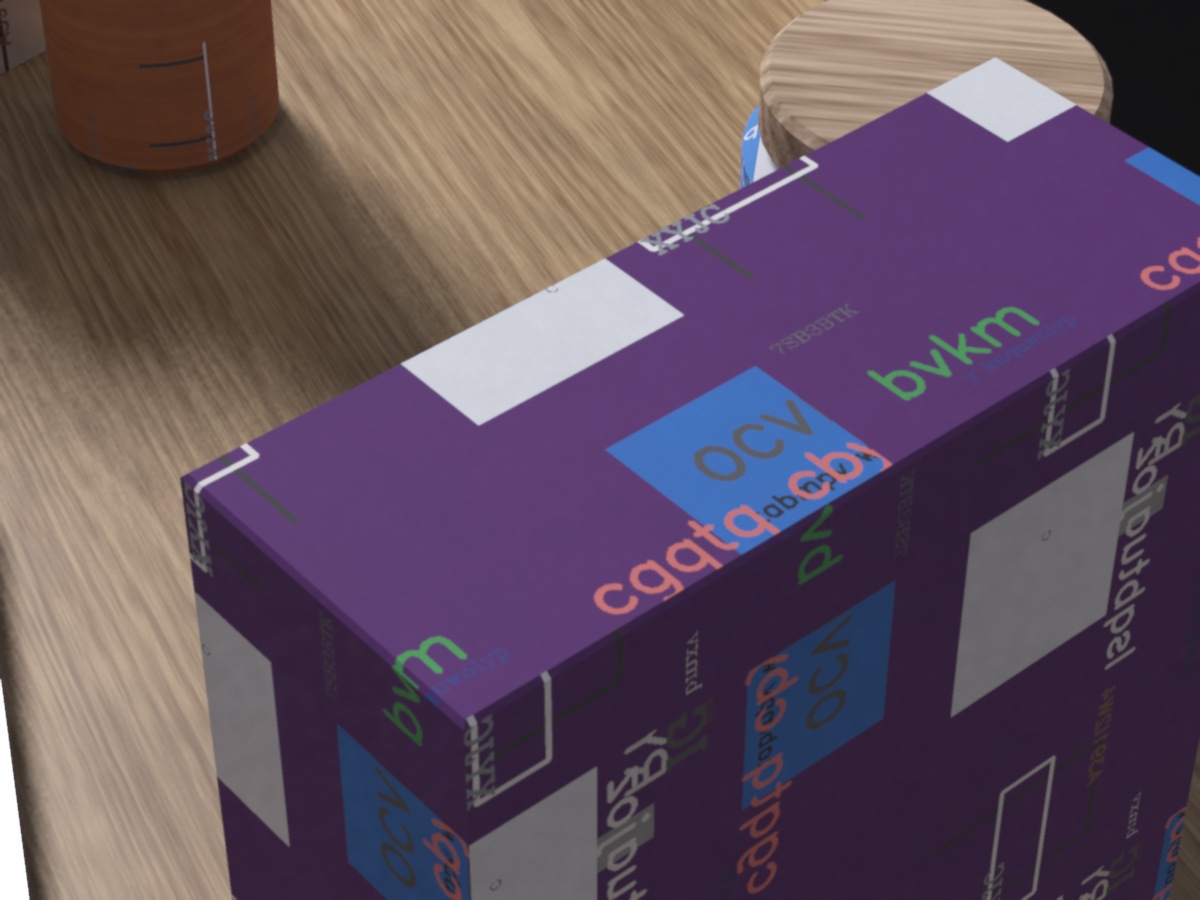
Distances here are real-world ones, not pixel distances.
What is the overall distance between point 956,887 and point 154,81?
406 mm

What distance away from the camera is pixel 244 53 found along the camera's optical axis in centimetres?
80.9

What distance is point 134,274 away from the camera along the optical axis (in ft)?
2.600

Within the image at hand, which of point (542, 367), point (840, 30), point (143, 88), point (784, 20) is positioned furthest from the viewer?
point (784, 20)

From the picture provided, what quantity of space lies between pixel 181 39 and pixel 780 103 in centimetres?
24.2

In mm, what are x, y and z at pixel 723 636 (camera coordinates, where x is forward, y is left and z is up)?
(390, -16, -24)

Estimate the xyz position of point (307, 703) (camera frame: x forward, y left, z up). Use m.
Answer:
(0.396, 0.039, -0.034)

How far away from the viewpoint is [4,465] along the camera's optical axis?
2.410ft

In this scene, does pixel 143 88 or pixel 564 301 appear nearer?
pixel 564 301

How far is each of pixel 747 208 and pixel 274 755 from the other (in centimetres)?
10.6

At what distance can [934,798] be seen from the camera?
1.486ft

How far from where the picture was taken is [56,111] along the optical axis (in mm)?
830

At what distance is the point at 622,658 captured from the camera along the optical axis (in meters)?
0.376

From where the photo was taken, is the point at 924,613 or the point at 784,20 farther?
the point at 784,20

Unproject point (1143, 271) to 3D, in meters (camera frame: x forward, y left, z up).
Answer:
(0.429, -0.078, 0.026)

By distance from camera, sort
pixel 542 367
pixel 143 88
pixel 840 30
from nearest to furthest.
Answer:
pixel 542 367 < pixel 840 30 < pixel 143 88

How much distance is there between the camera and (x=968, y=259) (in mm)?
431

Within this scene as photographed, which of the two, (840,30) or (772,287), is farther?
(840,30)

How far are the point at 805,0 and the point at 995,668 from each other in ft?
1.572

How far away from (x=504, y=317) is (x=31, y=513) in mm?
327

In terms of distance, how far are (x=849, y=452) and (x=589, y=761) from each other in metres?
0.055

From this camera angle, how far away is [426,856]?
387 mm

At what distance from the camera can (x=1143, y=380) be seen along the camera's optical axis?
42.9 centimetres
